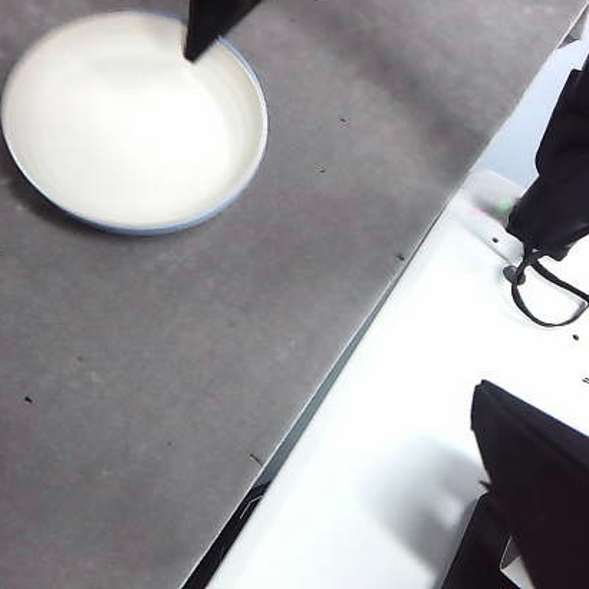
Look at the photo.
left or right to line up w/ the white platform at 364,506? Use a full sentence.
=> Compared with the jaws, the white platform at 364,506 is off to the right.
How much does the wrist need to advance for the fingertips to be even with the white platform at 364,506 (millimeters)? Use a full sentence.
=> The forward offset of the white platform at 364,506 from the gripper's fingertips along the gripper's axis is 246 mm.
